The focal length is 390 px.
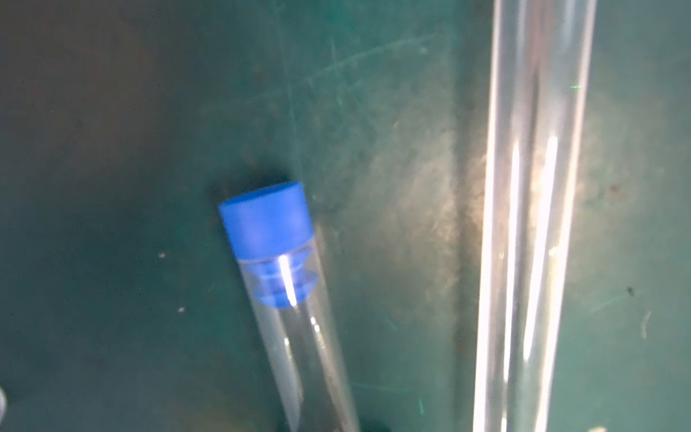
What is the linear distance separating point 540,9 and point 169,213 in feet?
0.263

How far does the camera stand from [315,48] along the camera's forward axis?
0.241 ft

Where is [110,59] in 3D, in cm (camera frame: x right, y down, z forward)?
(-4.5, -2.8, 7.3)

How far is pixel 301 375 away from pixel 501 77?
0.070 m

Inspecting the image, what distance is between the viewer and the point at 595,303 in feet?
0.284

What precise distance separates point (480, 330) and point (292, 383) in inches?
1.72

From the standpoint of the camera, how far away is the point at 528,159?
7.6 cm

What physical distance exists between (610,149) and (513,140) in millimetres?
20

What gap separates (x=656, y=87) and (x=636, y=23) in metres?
0.012

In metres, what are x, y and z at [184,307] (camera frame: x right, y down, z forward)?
(-0.036, 0.019, 0.087)

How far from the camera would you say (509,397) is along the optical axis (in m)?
0.091

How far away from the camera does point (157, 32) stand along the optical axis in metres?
0.072

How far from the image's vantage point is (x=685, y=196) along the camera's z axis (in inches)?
3.23

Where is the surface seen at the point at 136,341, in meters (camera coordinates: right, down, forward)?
(-0.048, 0.027, 0.089)

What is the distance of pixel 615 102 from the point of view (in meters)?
0.076

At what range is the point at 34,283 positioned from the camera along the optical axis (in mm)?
85

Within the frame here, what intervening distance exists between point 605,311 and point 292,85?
3.20 inches

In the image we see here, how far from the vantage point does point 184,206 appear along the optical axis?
0.265ft

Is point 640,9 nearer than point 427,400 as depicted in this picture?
Yes

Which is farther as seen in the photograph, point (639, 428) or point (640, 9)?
point (639, 428)
